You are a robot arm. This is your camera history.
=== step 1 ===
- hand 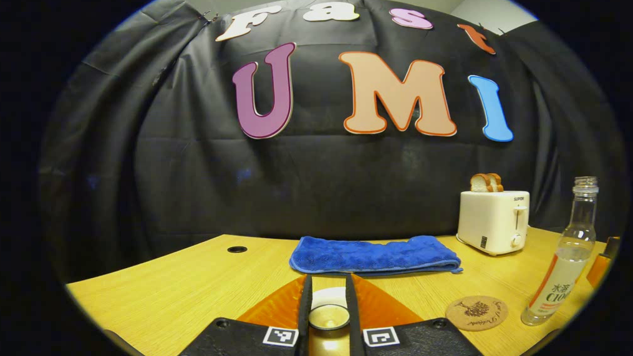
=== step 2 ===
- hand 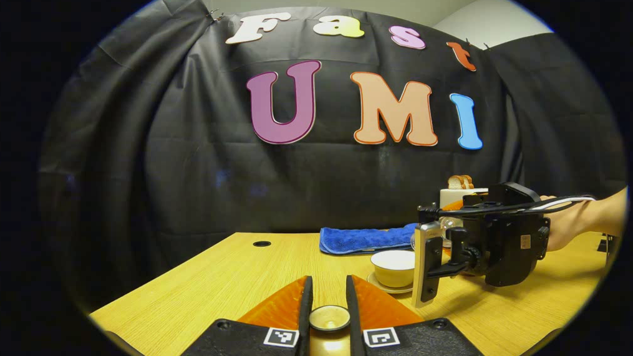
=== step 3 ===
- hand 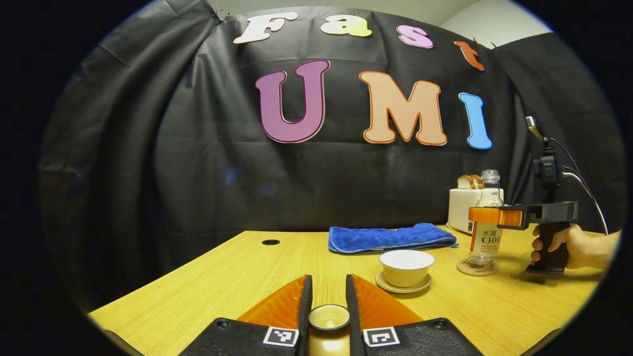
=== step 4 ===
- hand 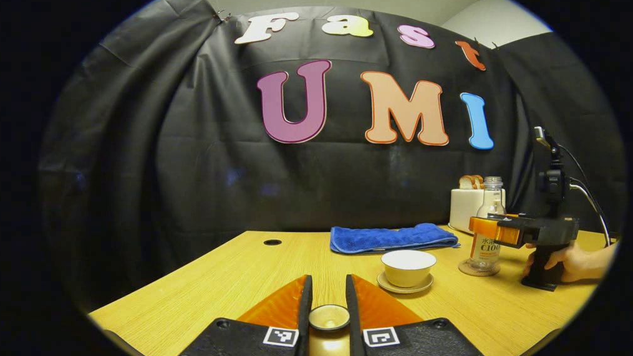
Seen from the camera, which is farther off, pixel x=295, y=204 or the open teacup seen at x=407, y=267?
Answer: pixel x=295, y=204
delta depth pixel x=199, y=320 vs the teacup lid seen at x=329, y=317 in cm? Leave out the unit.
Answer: 7.2
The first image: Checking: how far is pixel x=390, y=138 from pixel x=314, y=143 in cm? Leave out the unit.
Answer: 21.5
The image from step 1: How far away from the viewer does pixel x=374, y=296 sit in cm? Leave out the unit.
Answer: 9.8
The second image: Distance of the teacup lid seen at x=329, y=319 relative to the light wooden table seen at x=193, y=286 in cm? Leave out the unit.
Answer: 30.1
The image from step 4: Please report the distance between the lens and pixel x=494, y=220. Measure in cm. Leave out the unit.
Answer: 20.7
